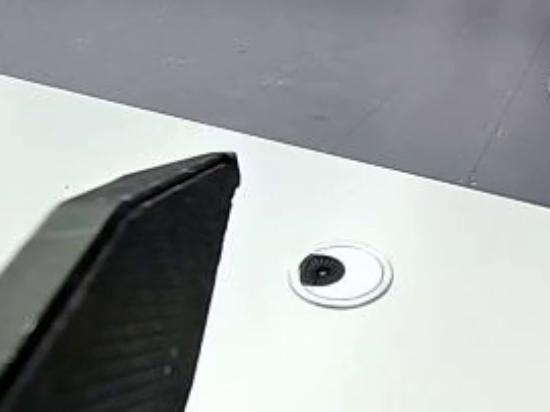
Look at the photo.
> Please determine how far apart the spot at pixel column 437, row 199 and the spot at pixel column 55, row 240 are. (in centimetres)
39.0
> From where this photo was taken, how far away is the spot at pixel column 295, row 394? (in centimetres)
29.8
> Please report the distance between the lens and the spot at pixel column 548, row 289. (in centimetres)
35.0
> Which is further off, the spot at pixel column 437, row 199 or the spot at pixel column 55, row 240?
spot at pixel column 437, row 199
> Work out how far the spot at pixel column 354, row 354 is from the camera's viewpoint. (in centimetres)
31.7
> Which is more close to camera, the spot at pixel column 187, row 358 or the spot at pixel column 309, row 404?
spot at pixel column 187, row 358
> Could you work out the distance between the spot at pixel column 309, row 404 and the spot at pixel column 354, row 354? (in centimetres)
3.7
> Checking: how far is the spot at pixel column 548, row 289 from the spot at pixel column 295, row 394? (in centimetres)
16.3
